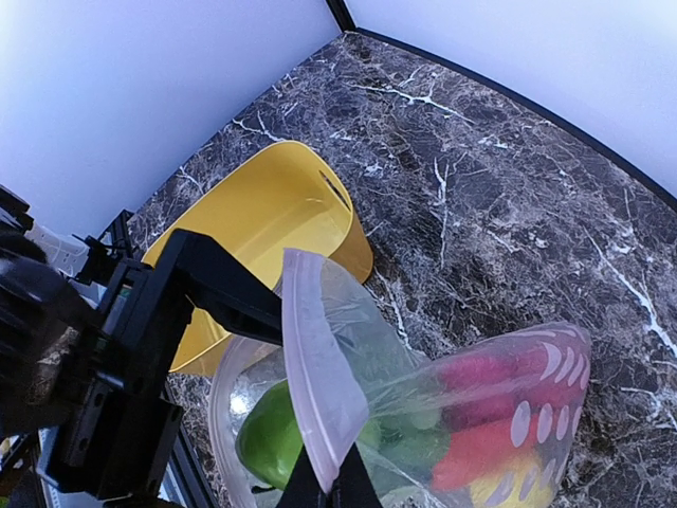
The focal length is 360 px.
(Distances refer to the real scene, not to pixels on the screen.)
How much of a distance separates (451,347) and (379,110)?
1.332 feet

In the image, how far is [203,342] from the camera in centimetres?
48.9

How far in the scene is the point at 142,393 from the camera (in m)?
0.135

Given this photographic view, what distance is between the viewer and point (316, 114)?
64.2cm

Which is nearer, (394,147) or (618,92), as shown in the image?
(618,92)

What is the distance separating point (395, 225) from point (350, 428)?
0.407 metres

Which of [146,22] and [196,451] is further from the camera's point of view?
[146,22]

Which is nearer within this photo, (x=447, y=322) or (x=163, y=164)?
(x=447, y=322)

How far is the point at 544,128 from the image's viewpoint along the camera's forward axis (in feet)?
1.430

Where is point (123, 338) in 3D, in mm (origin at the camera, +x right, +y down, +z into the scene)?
(-77, 31, 118)

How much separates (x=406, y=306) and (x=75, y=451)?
1.211 feet

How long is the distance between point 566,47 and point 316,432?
50.6 centimetres

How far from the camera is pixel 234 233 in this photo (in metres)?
0.537

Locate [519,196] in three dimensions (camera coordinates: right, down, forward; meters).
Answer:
(0.243, -0.074, 0.414)

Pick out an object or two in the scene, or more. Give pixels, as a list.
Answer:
- zipper (307, 350)

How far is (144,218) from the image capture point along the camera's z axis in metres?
0.744

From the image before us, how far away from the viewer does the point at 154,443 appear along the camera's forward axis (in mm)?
141

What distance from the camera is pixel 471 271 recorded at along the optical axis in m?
0.403
